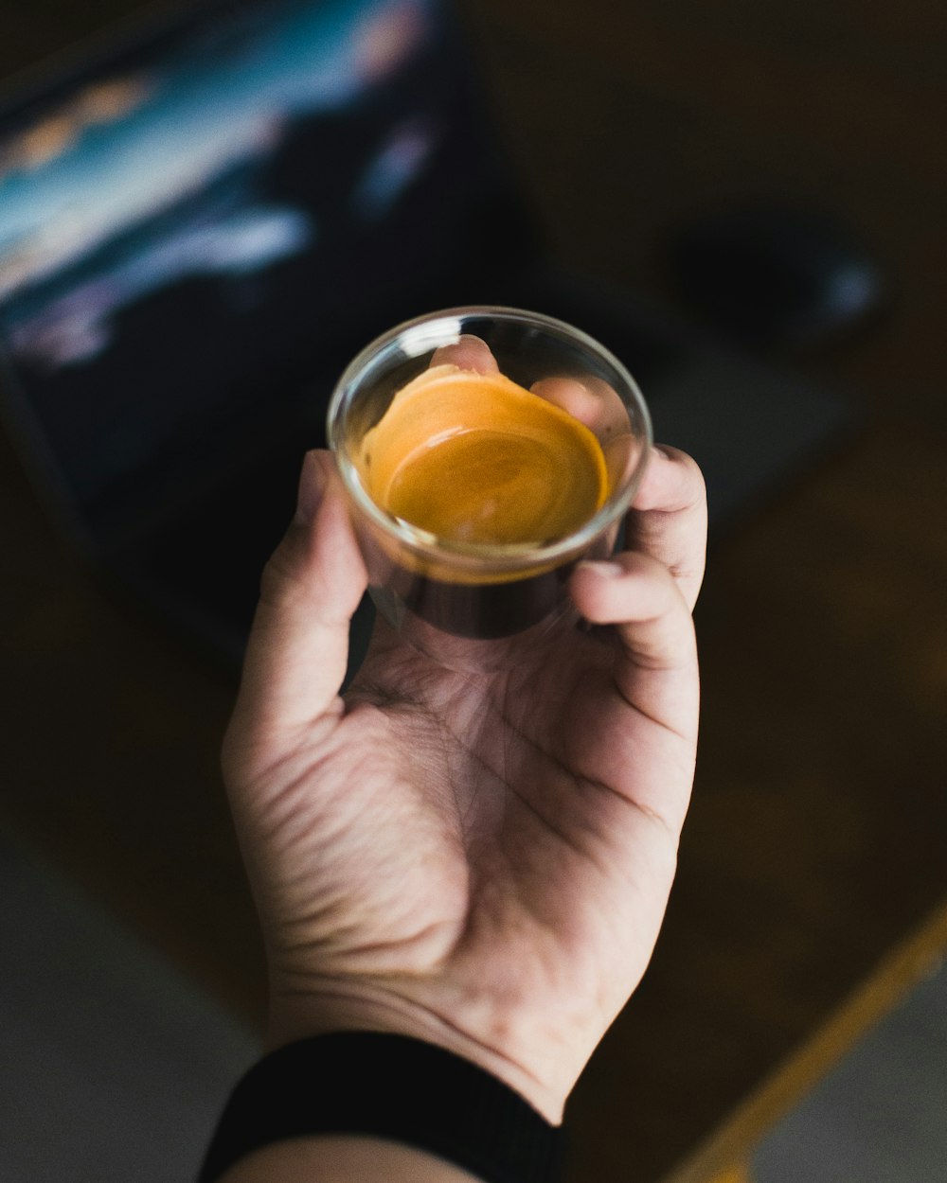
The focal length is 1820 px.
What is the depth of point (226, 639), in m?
0.568
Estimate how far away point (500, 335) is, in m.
0.419
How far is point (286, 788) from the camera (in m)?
0.423
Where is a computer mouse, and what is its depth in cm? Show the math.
Location: (777, 273)
Opposite edges: (670, 258), (884, 287)
Apparent size = √((884 − 670)² + (287 − 258)²) = 216 px
Physical size ≈ 8.2 cm
Depth = focal length × physical size / apparent size = 1820 × 8.2 / 216 = 69.1 cm
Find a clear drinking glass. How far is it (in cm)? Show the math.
Location: (487, 573)
Opposite edges: (448, 665), (522, 313)
Apparent size = √((522 − 448)² + (665 − 313)²) = 360 px
Physical size ≈ 8.1 cm
Depth = focal length × physical size / apparent size = 1820 × 8.1 / 360 = 41.0 cm
